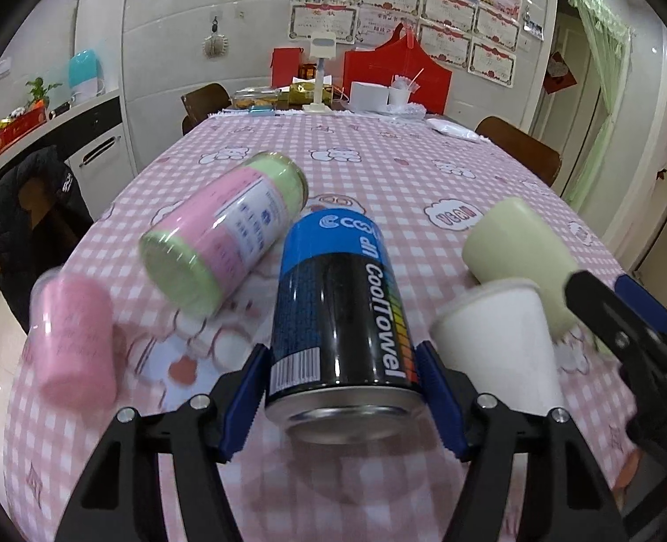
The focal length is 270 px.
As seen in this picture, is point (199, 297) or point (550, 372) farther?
point (199, 297)

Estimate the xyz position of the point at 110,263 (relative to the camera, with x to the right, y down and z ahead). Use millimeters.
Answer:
(-210, -8, 192)

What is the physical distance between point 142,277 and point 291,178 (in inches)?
5.86

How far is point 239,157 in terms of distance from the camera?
0.366 metres

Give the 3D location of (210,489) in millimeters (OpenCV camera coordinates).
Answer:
(-28, 49, 42)

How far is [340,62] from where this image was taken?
2.947ft

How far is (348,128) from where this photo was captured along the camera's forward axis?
20.64 inches

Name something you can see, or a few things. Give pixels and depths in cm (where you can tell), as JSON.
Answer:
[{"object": "green cup", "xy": [521, 256], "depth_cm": 15.3}, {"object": "pink checked tablecloth", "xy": [384, 168], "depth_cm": 37.4}, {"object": "small pink cup", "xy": [74, 336]}, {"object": "white cup", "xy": [498, 349], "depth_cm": 9.7}]

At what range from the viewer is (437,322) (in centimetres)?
12.0

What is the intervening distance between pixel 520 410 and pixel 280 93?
85.0 cm

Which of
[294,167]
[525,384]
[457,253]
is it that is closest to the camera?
[525,384]

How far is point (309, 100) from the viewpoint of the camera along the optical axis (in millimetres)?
686

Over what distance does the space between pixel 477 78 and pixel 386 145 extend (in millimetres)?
1028

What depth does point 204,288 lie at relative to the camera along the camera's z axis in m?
0.137

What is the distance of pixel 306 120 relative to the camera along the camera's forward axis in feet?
1.819

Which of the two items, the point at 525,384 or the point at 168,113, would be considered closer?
the point at 525,384

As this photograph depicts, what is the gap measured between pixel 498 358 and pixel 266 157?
0.690 feet

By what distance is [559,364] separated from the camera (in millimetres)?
156
